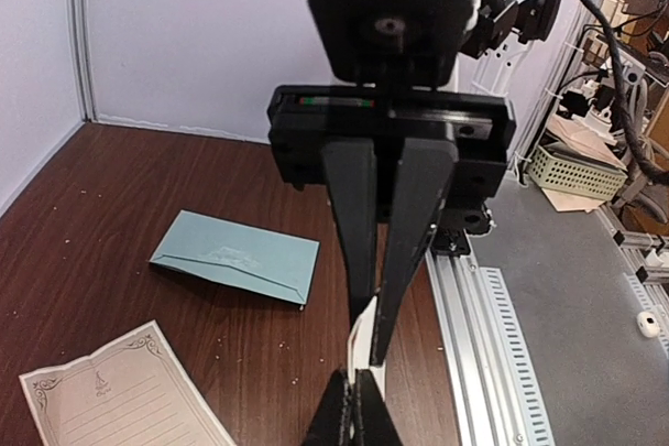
Determine the vertical component, in the gripper camera image, of the paper near (130, 393)'s offset from the gripper's pointing line. Use inches.
=> down 9.1
I need the approach-axis distance from the fingertips to the paper near (130, 393). Use inches. Number only.
=> 4.9
Fingertips to the teal envelope near (247, 258), what's the distance? Use inches. Number only.
=> 16.6
need to line the fingers up with the paper near (130, 393), which way, left or right?
=> left
